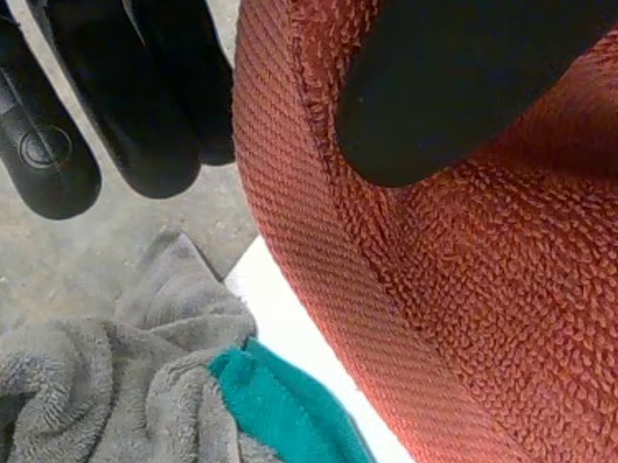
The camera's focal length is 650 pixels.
How far do you reckon the spot at pixel (x=266, y=442) is from the spot at pixel (x=165, y=404) (cm)? Round it.
Close to 6 centimeters.
When you look at this photo, can you tell me which of the two, the spot at pixel (x=274, y=320) or the spot at pixel (x=228, y=257), is positioned farther away from the camera that took it?
The spot at pixel (x=228, y=257) is further.
depth check: the spot at pixel (x=104, y=201) vs the spot at pixel (x=165, y=404), which is farther
The spot at pixel (x=104, y=201) sits farther back.
So how far away from us is the spot at pixel (x=220, y=182) in this picture (cm)? Round it.
I'd say 60 centimeters.
